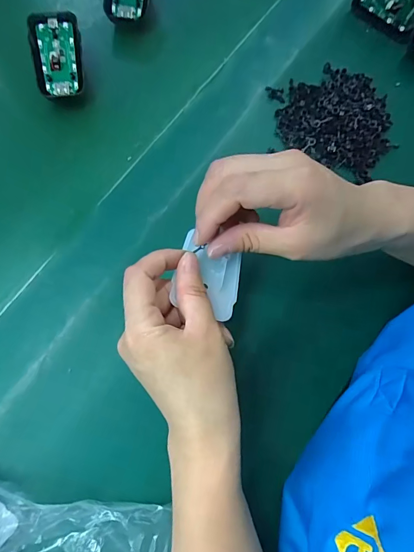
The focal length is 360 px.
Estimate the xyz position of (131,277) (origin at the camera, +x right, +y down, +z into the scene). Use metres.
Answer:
(-0.045, 0.001, 0.209)

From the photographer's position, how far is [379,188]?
0.835 feet

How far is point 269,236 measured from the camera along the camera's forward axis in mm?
235

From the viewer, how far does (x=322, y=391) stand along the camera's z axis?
0.315m

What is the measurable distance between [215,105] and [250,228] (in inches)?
7.23

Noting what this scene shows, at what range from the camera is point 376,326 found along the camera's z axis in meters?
0.319

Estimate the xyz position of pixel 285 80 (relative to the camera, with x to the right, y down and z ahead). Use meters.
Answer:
(0.075, -0.191, 0.376)

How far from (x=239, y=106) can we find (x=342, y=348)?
0.247 m

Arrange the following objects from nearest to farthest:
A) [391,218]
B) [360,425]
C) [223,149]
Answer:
[360,425], [391,218], [223,149]

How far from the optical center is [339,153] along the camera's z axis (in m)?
0.360

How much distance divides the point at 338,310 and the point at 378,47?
0.957 ft

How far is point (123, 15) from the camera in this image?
1.171 ft

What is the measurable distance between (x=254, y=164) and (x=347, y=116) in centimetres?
19.1

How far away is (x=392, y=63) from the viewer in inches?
15.71

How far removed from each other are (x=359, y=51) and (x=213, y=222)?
1.029 ft

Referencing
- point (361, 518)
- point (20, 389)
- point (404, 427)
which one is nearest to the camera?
point (361, 518)

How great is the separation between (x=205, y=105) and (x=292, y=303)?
8.12 inches

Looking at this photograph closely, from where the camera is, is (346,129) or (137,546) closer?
(137,546)

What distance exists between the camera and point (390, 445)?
0.184 m

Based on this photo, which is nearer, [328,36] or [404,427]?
[404,427]

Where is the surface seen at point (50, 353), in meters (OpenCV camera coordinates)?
(-0.128, 0.063, 0.280)

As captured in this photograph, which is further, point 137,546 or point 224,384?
point 137,546

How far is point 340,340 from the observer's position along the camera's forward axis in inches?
12.45
